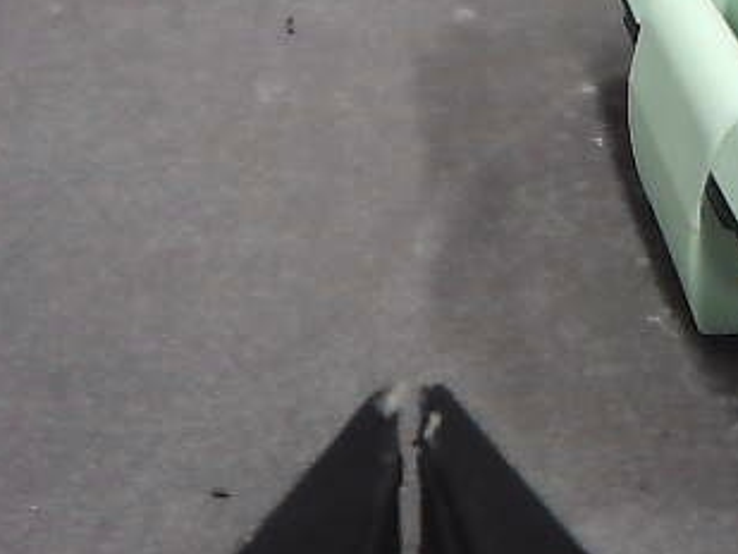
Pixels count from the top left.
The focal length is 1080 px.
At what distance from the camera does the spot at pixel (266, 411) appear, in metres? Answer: Looks like 0.287 metres.
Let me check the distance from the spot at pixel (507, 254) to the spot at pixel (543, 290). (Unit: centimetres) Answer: Looks like 1.9 centimetres.
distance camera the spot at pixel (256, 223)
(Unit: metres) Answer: Depth: 0.349 metres.
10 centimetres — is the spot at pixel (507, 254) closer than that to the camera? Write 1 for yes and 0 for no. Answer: 0
